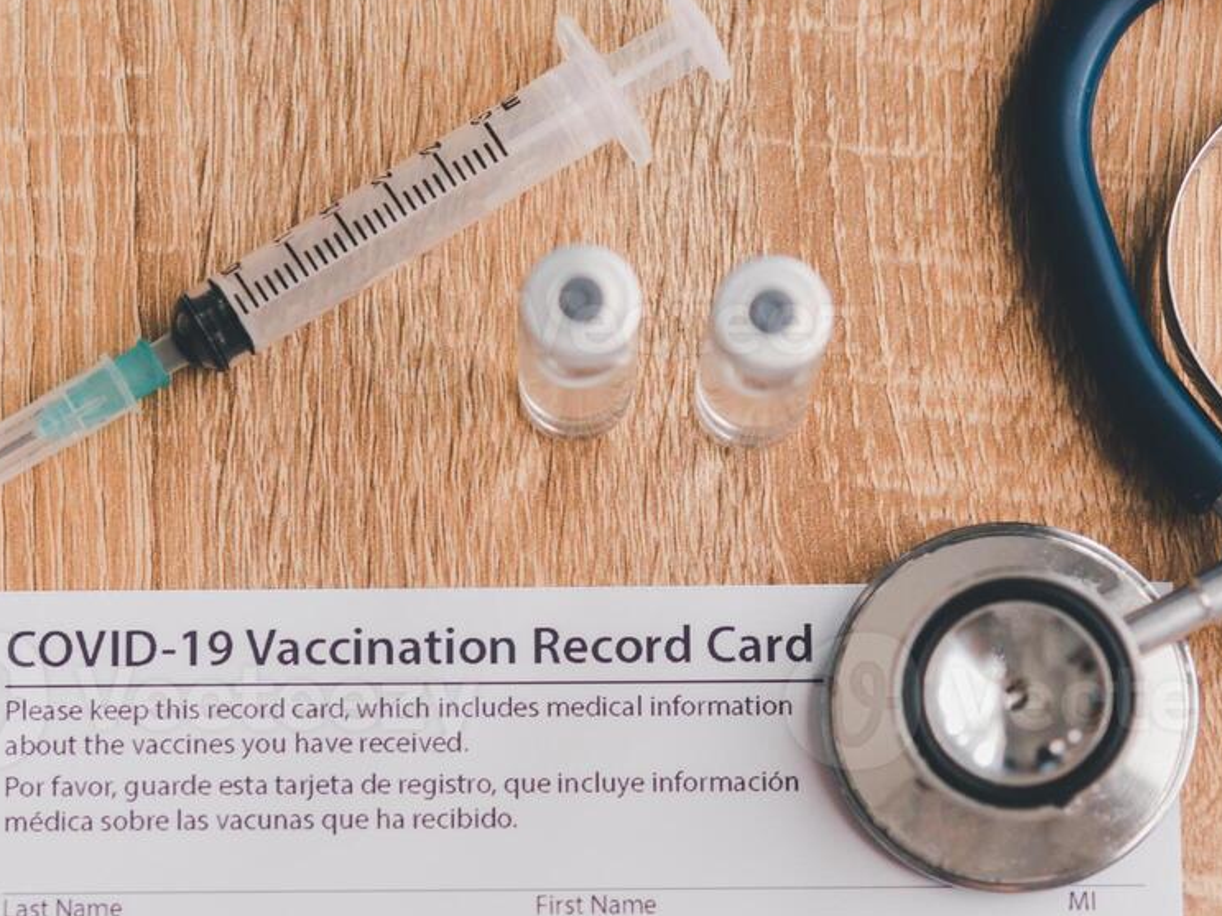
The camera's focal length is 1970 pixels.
Question: Give me the direct distance from the glass vaccine vial @ <579, 339> to the syringe @ <323, 262>.
Answer: That's roughly 4.0 centimeters.

Question: Give me the direct distance from the syringe needle @ <0, 454> to the stethoscope chest piece @ <1007, 707>.
Answer: That's roughly 12.7 centimeters.

Question: Give me the direct distance from the spot at <1012, 897> to the spot at <291, 68>.
Answer: That's roughly 13.9 centimeters.

